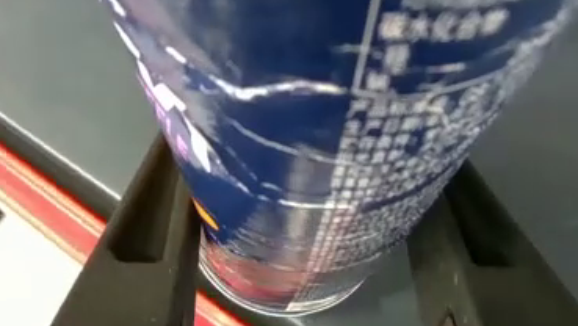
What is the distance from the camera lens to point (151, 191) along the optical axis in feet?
0.318

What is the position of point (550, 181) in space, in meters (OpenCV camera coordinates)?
(0.096, 0.006, 0.196)

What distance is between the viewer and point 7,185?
20.9cm

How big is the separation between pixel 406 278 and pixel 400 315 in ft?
0.042

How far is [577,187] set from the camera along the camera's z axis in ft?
0.640

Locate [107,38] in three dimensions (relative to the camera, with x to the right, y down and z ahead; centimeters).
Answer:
(-8.4, -5.8, 22.8)

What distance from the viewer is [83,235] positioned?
7.81 inches

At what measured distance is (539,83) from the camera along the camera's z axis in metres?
0.213

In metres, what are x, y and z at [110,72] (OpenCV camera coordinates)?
(-0.080, -0.040, 0.220)

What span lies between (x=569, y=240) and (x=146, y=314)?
16.1 centimetres

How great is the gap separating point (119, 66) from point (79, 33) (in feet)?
0.098

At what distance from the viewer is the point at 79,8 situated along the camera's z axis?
0.774 ft

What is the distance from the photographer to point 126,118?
0.689 ft

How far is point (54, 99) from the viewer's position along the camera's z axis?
21.4cm

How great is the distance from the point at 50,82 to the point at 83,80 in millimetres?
15

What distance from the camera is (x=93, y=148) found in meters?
0.204
